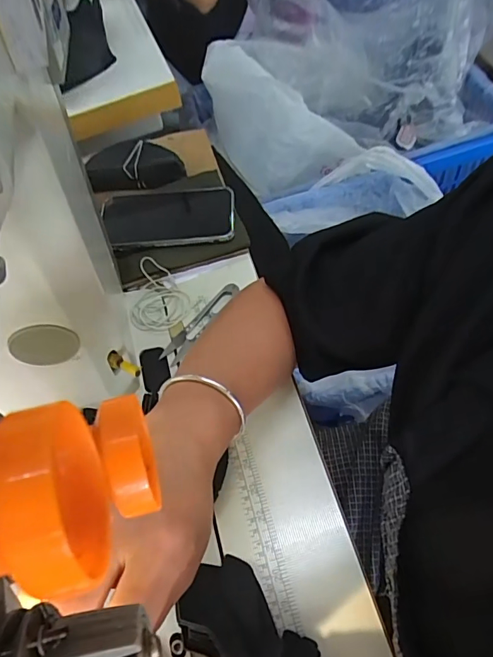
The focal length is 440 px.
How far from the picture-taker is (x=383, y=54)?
3.024 feet

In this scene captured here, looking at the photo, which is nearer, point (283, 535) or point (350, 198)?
point (283, 535)

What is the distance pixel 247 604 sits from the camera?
0.324m

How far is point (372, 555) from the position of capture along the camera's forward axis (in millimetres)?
481

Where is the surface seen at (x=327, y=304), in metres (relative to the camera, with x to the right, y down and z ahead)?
(0.060, -0.016, 0.327)

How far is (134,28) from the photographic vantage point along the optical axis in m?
0.869

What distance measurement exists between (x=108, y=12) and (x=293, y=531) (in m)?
0.880

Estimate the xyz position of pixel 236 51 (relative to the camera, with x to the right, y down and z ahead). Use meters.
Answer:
(-0.018, -0.537, 0.947)

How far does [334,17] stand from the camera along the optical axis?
91.6 centimetres

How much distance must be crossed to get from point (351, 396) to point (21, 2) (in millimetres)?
536

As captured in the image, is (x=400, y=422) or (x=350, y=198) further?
(x=350, y=198)

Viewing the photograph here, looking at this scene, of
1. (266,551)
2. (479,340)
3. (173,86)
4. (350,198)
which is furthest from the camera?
(350,198)

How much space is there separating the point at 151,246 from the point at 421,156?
0.593 m

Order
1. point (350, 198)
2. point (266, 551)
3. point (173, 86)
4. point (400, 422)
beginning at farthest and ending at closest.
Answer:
point (350, 198), point (173, 86), point (266, 551), point (400, 422)

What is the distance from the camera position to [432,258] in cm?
26.5

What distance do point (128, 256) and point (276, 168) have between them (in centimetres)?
42.1

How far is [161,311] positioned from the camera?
517mm

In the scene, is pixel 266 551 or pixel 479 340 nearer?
pixel 479 340

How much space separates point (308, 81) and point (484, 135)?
14.83 inches

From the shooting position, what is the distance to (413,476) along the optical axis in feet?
0.909

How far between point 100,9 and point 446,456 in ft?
2.950

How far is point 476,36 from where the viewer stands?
0.957 metres

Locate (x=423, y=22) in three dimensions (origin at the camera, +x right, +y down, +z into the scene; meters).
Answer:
(0.319, -0.541, 0.854)
